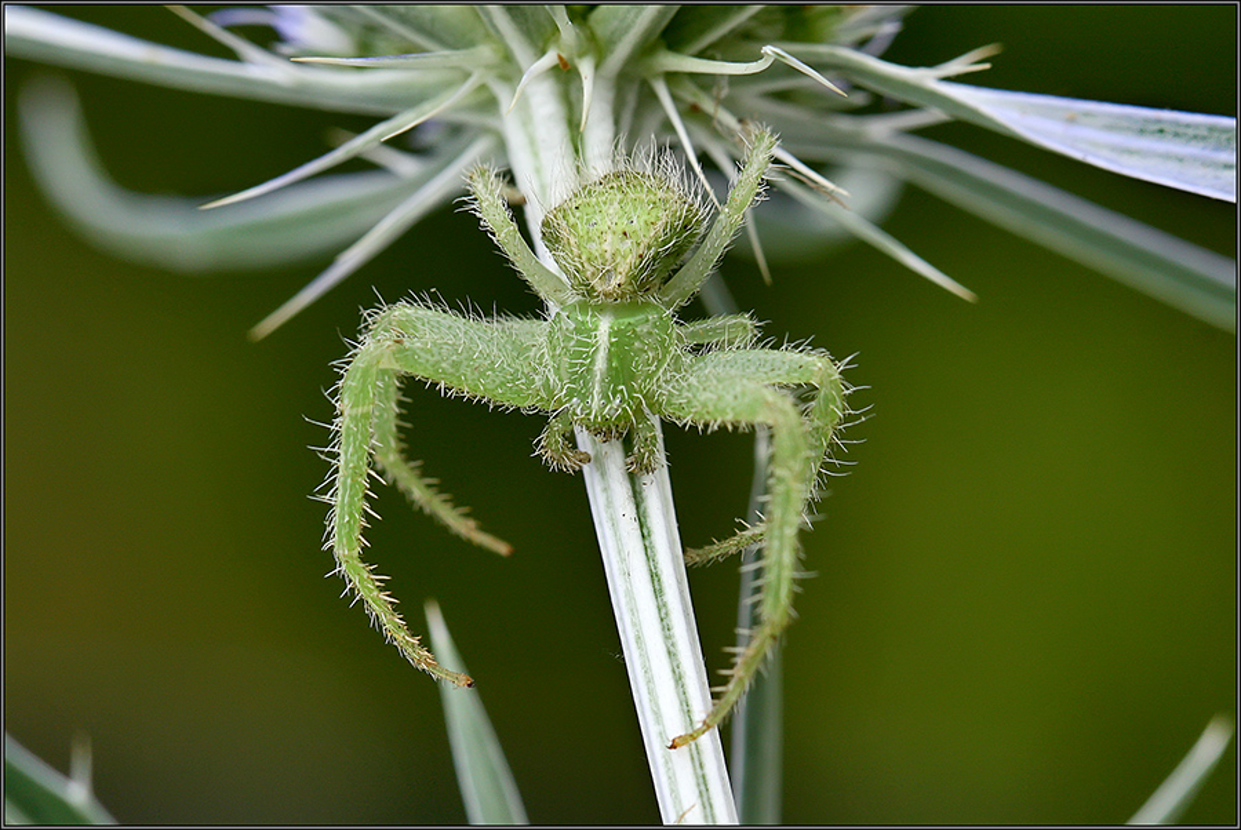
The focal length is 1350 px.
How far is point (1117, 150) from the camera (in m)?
0.045
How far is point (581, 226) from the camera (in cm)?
3.7
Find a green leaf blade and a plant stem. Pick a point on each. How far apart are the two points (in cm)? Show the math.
Green leaf blade: at (473, 741), depth: about 5.2 cm
Plant stem: at (632, 505), depth: about 3.8 cm
Difference across the image: about 1.2 cm
Depth difference = 5.2 - 3.8 = 1.4 cm
Distance = sqrt(difference across the image^2 + depth difference^2) = sqrt(1.2^2 + 1.4^2) = 1.8 cm
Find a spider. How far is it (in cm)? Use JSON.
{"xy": [600, 378], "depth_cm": 3.6}
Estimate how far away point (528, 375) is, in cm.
3.8
